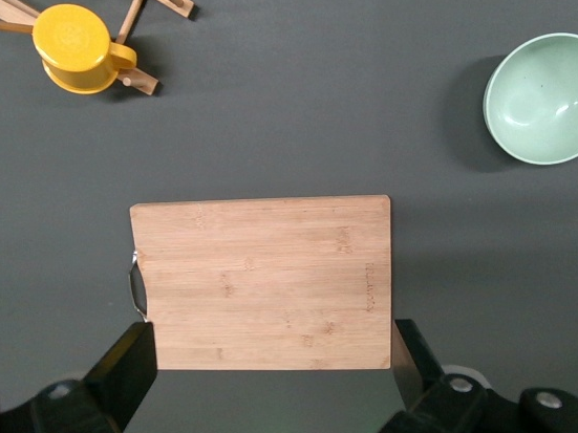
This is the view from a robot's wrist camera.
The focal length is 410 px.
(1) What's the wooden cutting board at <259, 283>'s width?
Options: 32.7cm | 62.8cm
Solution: 32.7cm
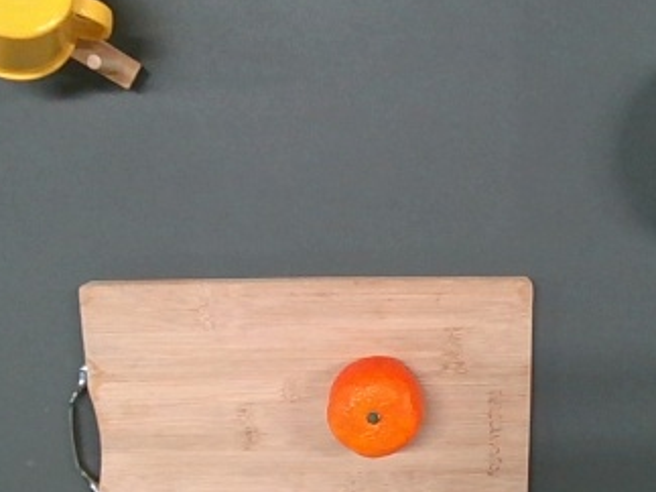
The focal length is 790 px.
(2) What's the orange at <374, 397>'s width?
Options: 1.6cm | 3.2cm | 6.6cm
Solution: 6.6cm
